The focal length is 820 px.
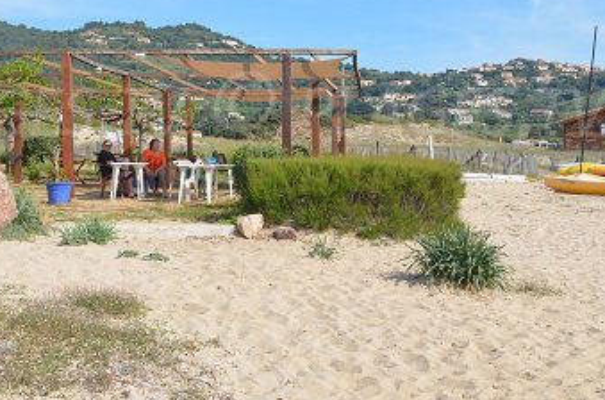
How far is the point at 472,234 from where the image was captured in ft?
27.6

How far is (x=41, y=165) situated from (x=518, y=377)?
60.1 feet

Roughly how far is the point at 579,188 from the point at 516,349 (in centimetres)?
1735

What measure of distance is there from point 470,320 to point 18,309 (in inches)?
139

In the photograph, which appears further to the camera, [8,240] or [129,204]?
[129,204]

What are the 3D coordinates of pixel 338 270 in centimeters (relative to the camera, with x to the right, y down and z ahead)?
(38, 74, 871)

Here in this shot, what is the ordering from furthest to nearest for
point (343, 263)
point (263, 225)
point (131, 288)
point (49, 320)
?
point (263, 225) → point (343, 263) → point (131, 288) → point (49, 320)

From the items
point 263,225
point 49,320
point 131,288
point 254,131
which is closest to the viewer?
point 49,320

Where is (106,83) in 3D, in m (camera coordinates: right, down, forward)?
(-4.97, -2.96, 20.44)

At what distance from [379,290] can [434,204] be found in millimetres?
3245

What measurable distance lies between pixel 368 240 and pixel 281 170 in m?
1.50

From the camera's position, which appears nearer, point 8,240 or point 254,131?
point 8,240

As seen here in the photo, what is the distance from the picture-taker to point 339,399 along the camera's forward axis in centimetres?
487

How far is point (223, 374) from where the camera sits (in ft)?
17.0

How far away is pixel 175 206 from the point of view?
47.1ft

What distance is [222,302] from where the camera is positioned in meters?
6.97

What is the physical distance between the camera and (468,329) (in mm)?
6481

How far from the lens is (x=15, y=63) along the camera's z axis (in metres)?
15.1

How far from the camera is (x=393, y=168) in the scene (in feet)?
35.0

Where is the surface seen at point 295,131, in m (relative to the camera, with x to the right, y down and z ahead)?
(-0.27, -2.64, 31.12)

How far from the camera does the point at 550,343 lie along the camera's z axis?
20.2ft

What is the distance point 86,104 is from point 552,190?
539 inches

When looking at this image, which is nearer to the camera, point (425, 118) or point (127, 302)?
point (127, 302)
